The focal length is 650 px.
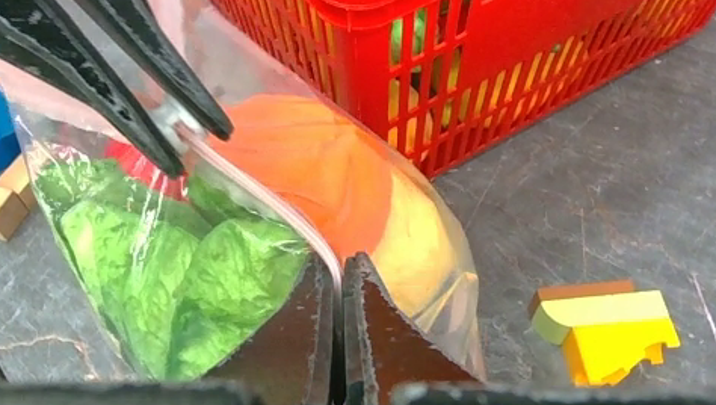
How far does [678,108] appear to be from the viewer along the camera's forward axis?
22.07 inches

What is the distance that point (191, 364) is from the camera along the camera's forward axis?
172 mm

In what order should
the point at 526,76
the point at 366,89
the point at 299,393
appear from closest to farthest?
the point at 299,393, the point at 366,89, the point at 526,76

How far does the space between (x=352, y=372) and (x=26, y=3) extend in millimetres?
101

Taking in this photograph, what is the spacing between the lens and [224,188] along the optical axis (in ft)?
0.535

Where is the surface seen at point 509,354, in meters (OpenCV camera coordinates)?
(0.101, 0.101, 0.438)

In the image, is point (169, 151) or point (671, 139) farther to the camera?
point (671, 139)

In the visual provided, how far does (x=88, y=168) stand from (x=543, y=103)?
1.354 ft

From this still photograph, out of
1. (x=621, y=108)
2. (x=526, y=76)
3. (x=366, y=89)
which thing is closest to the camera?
(x=366, y=89)

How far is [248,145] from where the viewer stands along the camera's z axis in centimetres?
19.1

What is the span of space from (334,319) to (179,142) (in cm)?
7.6

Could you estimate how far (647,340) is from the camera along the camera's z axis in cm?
41.0

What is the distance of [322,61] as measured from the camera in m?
0.372

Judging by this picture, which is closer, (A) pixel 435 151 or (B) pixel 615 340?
(B) pixel 615 340

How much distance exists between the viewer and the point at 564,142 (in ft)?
1.768

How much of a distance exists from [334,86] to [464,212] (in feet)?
0.557

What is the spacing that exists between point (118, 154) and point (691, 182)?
0.468m

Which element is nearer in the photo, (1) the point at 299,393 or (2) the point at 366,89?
(1) the point at 299,393

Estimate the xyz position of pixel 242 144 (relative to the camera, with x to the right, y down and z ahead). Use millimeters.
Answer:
(-34, -17, 192)

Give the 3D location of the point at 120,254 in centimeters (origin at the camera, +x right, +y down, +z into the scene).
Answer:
(-6.6, 1.4, 17.9)

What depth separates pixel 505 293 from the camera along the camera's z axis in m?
0.463

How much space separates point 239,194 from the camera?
16.0cm

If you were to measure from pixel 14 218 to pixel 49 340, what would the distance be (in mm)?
106
